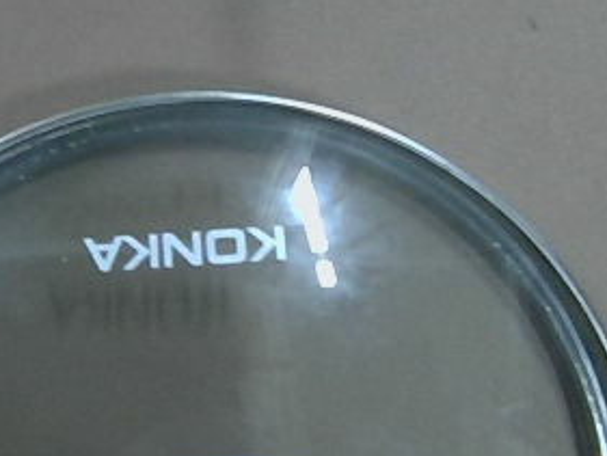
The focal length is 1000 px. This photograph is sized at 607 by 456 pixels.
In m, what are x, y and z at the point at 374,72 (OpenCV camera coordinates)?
(0.014, -0.031, 0.201)

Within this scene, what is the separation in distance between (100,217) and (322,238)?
4.4cm

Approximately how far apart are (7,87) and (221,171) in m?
0.045

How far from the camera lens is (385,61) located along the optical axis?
0.201m

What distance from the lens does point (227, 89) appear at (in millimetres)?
195

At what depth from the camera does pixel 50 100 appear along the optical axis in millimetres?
190

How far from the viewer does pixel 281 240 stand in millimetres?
197

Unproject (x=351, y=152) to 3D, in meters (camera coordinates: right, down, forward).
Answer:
(0.009, -0.015, 0.198)

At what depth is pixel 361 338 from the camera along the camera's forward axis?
0.202 meters

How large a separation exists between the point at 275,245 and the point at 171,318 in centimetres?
2.5

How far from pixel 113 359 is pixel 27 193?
0.037 meters

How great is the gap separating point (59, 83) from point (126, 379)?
0.194ft

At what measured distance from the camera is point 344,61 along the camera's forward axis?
199 mm

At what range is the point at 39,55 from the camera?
0.620 feet

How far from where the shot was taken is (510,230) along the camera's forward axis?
20.5 centimetres

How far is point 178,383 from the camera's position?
0.196 meters

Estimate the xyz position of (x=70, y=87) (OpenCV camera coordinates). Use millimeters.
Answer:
(-45, -27, 190)

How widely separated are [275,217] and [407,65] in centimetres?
4.0
